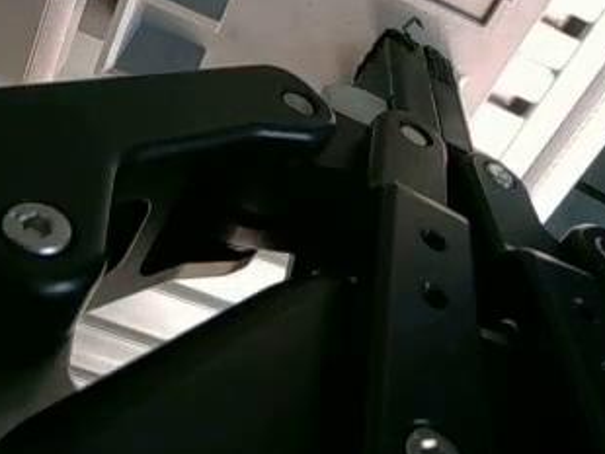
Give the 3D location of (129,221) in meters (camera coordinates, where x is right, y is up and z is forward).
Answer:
(-0.021, 0.001, 0.099)

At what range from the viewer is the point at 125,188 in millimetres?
93

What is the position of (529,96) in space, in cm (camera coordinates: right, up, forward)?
(9.3, 5.3, 30.7)

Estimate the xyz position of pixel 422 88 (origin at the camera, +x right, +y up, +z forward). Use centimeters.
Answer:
(2.4, 2.7, 15.0)

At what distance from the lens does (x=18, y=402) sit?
0.07 m

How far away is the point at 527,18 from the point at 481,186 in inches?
7.08

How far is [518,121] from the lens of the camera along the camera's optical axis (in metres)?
0.32

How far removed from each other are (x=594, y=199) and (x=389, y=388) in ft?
4.58

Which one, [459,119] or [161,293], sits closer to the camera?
[459,119]

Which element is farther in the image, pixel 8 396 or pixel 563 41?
pixel 563 41

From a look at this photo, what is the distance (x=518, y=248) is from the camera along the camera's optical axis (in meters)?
0.11

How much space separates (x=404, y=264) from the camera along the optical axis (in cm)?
8.8

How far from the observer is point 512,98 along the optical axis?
0.31 meters

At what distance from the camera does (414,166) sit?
116 millimetres

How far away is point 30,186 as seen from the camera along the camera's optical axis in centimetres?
8.0

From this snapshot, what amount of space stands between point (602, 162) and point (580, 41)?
111.6 cm

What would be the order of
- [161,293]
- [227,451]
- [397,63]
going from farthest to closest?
1. [161,293]
2. [397,63]
3. [227,451]

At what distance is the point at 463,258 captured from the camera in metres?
0.09

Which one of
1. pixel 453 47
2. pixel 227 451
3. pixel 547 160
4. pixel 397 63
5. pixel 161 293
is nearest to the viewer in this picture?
pixel 227 451

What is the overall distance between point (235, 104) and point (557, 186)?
0.26 meters

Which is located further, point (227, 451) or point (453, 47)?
point (453, 47)

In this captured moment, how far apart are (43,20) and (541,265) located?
10.1 centimetres

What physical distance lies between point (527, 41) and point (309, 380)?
0.25m
